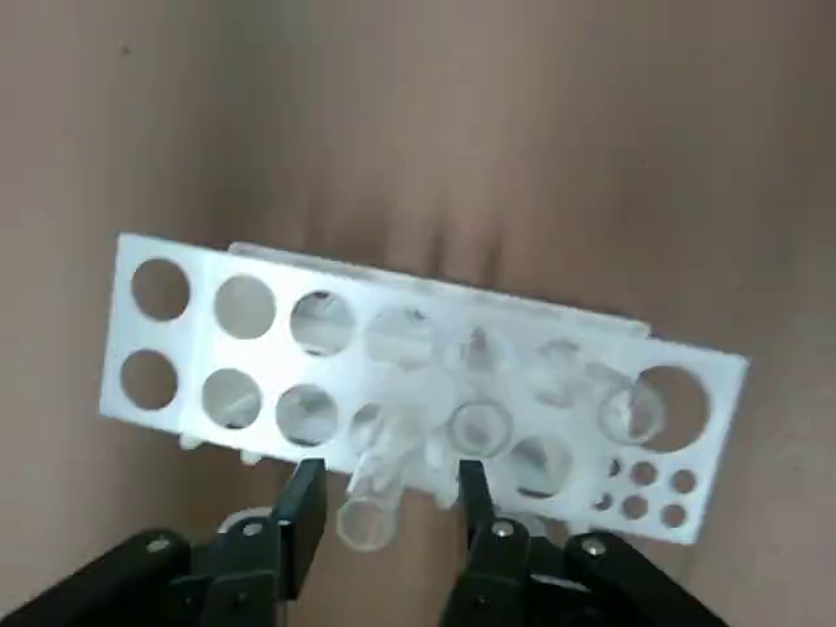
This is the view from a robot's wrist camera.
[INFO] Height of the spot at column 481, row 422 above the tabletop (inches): 4
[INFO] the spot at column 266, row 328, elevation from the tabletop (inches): 4
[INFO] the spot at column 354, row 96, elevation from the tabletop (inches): 0
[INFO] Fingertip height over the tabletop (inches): 5
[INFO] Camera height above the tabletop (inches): 11
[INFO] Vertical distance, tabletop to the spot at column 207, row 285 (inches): 4
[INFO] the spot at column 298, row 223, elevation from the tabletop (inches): 0
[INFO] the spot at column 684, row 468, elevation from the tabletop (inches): 4
